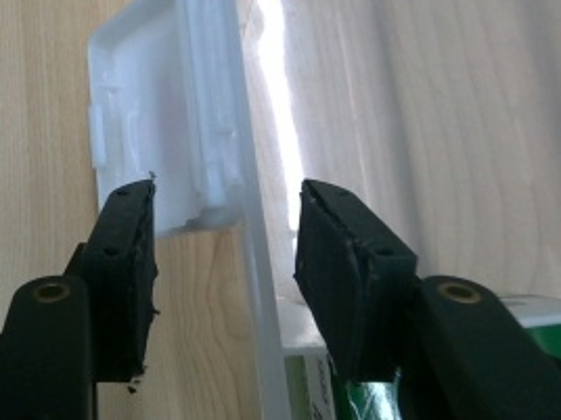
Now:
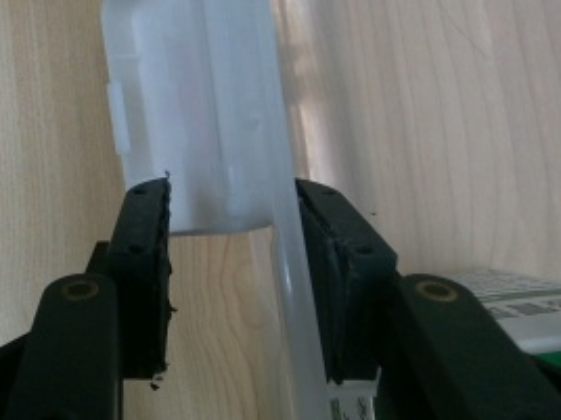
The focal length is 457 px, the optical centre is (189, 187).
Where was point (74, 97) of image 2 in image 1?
[78, 127]
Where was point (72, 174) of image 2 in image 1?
[74, 195]
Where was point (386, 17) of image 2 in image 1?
[354, 61]
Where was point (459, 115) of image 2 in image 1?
[421, 146]
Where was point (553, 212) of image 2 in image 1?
[510, 233]
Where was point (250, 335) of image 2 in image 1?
[234, 345]
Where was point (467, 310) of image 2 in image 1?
on the gripper
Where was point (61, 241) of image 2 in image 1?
[62, 256]
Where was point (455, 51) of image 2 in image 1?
[415, 90]
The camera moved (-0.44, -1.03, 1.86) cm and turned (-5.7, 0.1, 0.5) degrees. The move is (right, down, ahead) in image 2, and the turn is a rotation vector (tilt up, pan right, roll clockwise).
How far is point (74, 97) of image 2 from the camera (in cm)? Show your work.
In image 1: (78, 127)
Lens distortion: small
Without the rotation = (78, 127) rotated by (5.7, -0.1, -0.5) degrees = (74, 81)
Parallax in y = 81 - 97 = -16 px
Pixels from centre = 81 - 187 = -106 px
Depth = (focal length · move down - pixels from centre · move ahead) / parallax = (457 · (-1.03) - (-106) · 1.86) / (-16) = (-470.71 - (-197.16)) / (-16) = -273.55 / (-16) = 17.1 cm
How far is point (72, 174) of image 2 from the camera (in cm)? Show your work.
In image 1: (74, 195)
Lens distortion: small
Without the rotation = (74, 195) rotated by (5.7, -0.1, -0.5) degrees = (73, 150)
Parallax in y = 150 - 174 = -24 px
Pixels from centre = 150 - 187 = -37 px
Depth = (focal length · move down - pixels from centre · move ahead) / parallax = (457 · (-1.03) - (-37) · 1.86) / (-24) = (-470.71 - (-68.82)) / (-24) = -401.89 / (-24) = 16.7 cm
